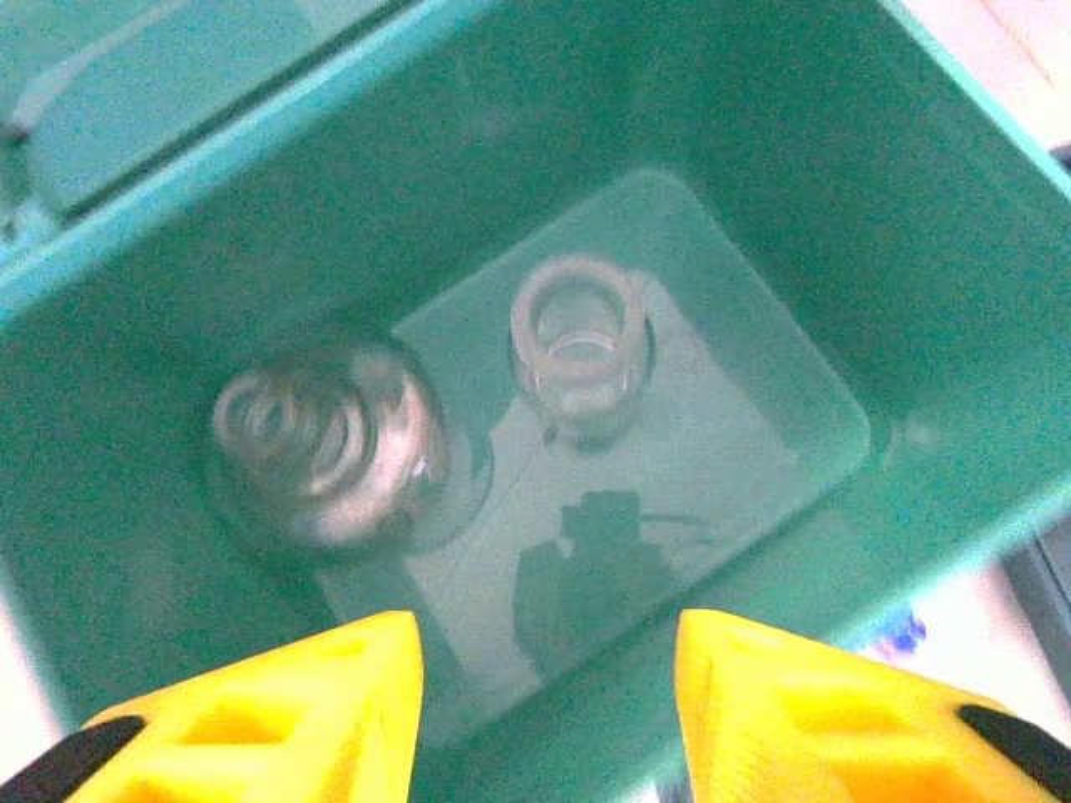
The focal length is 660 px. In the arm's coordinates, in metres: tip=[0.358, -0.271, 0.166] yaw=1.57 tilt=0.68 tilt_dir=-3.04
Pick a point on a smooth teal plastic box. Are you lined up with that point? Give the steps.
Smooth teal plastic box: pixel (804, 151)
Spot straight below the gripper: (584, 587)
Offset right in the image ≈ 0.068 m
Offset up in the image ≈ 0.121 m
Image right, in the arm's axes = (cos(yaw), sin(yaw)) = (cos(1.57), sin(1.57)) = (0.001, 1.000)
Image up, in the arm's axes = (-sin(yaw), cos(yaw)) = (-1.000, 0.001)
Move = offset right · image right + offset up · image up = 0.068 · (0.001, 1.000) + 0.121 · (-1.000, 0.001) = (-0.121, 0.068) m
Target = tip + move = (0.358, -0.271) + (-0.121, 0.068) = (0.237, -0.203) m
Length of the move = √((-0.121)² + 0.068²) = 0.139 m
Lined up (within 0.02 m)? 0.139 ≥ 0.02, so no
